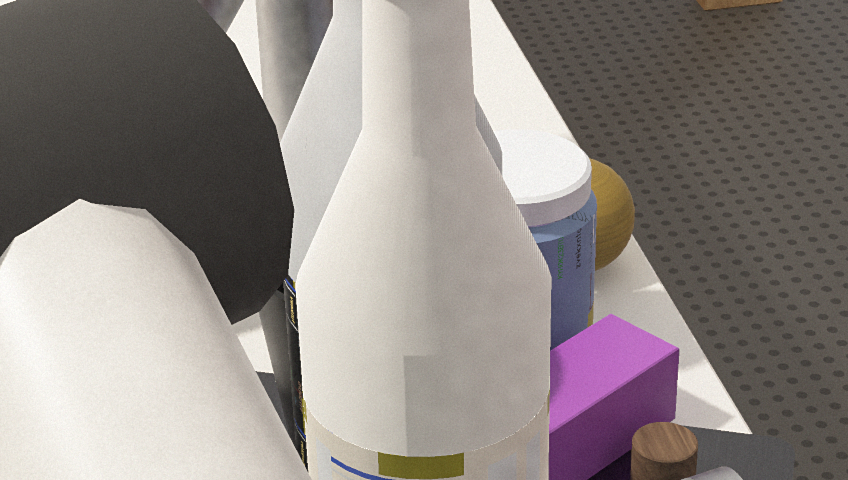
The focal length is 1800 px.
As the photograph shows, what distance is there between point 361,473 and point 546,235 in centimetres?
25.1

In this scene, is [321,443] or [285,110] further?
[285,110]

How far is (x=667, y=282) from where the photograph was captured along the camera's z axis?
2.527 m

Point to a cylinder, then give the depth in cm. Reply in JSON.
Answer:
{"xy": [663, 452], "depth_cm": 72.7}

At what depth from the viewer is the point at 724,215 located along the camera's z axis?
2.678 m

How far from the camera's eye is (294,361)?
24.62 inches

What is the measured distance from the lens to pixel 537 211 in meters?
0.756

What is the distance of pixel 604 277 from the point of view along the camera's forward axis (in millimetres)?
878

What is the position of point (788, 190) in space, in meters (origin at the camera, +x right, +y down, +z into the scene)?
(0.553, -0.075, 2.736)

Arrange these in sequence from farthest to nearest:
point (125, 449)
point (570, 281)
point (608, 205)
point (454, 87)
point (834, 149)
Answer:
point (834, 149) → point (608, 205) → point (570, 281) → point (454, 87) → point (125, 449)

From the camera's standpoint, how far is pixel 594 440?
2.419ft

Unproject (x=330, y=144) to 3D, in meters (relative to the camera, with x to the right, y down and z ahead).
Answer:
(-0.030, -0.030, 0.570)

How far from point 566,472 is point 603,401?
3.2 centimetres

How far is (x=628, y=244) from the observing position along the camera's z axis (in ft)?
2.963

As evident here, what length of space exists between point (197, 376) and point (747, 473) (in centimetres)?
44.3

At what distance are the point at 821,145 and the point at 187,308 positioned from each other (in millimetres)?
2588

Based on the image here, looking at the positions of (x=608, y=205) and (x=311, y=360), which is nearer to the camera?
(x=311, y=360)

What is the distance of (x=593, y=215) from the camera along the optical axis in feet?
2.555
